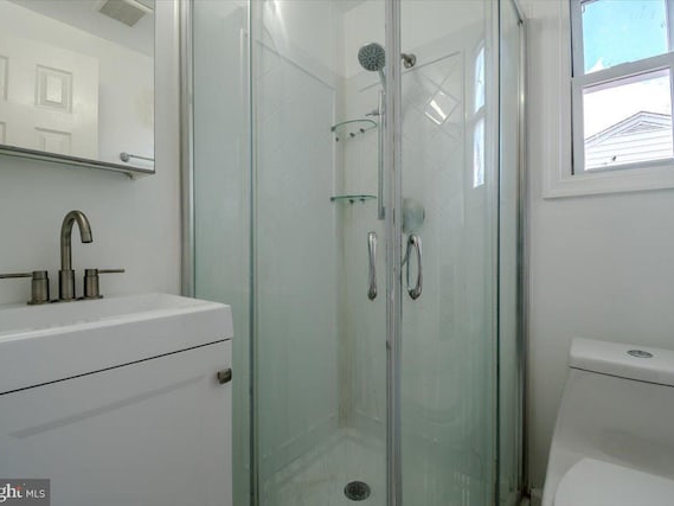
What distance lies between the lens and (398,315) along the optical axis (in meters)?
0.87

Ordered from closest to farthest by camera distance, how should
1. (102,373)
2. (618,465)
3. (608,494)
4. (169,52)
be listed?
(102,373) → (608,494) → (618,465) → (169,52)

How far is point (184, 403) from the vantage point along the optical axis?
0.76 meters

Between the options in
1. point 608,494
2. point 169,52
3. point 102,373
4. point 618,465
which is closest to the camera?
point 102,373

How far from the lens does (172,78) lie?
3.96ft

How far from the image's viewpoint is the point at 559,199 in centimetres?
129

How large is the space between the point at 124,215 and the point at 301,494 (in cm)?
108

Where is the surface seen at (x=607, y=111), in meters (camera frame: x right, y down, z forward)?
(1.10, -0.57, 1.28)

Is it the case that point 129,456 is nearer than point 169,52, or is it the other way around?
point 129,456

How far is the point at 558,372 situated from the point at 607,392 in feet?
0.93

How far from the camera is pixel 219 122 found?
3.87 ft

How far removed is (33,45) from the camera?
901 mm

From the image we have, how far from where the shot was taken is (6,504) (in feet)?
1.79

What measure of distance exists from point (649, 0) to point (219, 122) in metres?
1.70

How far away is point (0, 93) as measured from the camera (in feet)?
2.79

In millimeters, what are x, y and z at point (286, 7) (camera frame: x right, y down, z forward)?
(-165, -808, 1071)

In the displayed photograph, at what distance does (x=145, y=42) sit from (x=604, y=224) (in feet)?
5.80

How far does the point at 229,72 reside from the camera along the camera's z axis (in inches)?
45.5

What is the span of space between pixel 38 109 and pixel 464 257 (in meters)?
1.29

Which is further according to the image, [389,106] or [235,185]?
[235,185]

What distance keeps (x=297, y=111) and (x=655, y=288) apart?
4.66 ft

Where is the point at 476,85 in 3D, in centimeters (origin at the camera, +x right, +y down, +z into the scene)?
(45, -53, 101)
